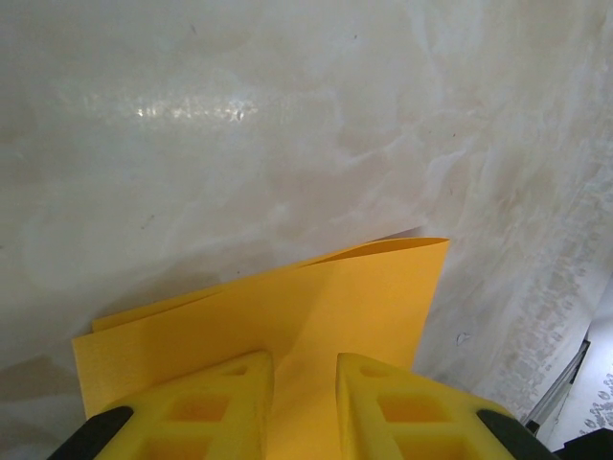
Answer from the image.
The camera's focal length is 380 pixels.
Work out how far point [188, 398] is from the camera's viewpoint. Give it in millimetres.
~71 mm
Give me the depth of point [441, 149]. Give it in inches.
~4.5 in
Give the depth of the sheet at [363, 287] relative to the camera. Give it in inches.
~4.2 in
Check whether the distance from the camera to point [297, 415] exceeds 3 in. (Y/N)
Y
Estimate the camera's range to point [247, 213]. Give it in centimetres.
~7.4 cm
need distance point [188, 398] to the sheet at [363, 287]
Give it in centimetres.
~5.5 cm
